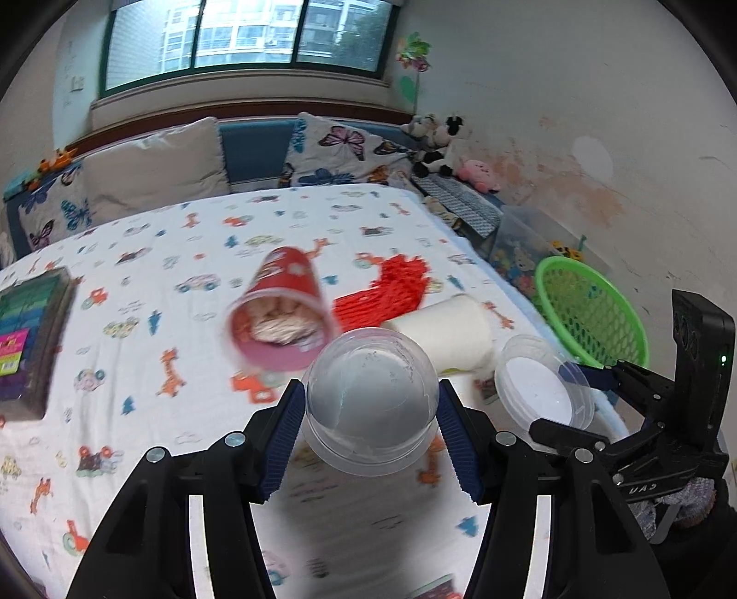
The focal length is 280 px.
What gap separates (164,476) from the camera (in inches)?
2.03

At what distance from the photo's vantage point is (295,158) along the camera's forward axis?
39.92 inches

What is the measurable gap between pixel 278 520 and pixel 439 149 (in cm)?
149.0

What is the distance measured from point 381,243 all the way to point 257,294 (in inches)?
10.66

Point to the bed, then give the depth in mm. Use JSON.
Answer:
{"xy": [138, 239], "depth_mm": 320}

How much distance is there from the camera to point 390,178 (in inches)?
44.61

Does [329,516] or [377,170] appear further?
[377,170]

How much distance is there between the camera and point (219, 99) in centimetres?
116.9

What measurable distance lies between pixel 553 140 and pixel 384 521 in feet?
4.350

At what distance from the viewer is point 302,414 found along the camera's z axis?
0.110m

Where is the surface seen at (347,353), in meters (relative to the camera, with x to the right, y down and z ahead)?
(-0.010, 0.020, 0.142)

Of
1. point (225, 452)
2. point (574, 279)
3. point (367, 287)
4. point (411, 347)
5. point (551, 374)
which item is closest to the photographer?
point (225, 452)

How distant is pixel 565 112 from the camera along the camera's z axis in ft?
2.334

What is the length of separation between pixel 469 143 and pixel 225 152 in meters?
1.128

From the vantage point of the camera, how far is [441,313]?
23.3cm

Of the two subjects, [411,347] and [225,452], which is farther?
[411,347]

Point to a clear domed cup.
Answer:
(371, 396)

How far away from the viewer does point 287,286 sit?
0.628 ft

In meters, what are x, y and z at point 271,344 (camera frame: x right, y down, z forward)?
(-0.081, 0.026, 0.232)
